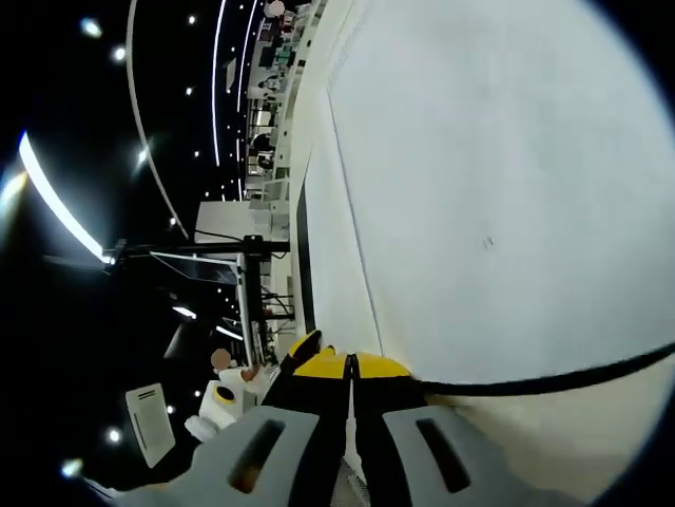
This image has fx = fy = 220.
Operator: Checking: how far is the point at 335,330 from my camera right now?
Robot: 7.3 in.
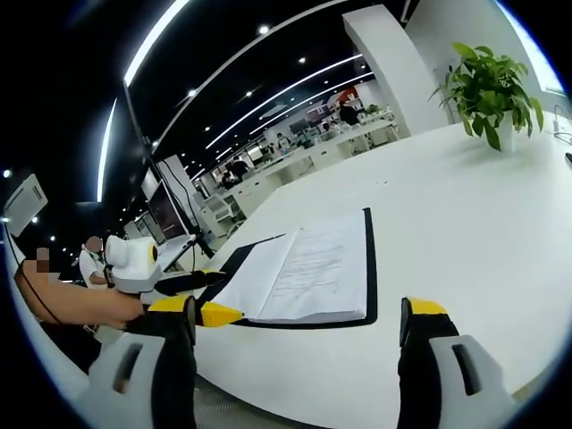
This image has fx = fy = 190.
Operator: Checking: how far is the point at 451,253 from my camera right now?
Robot: 8.3 in.
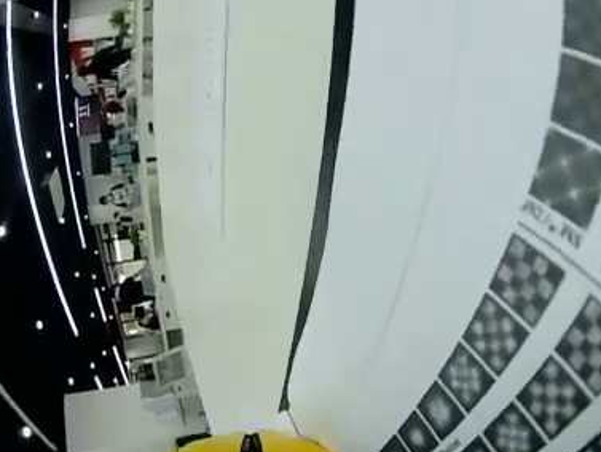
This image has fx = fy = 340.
Operator: Checking: how far is the point at 359,286 from my camera right now?
Robot: 2.9 in.
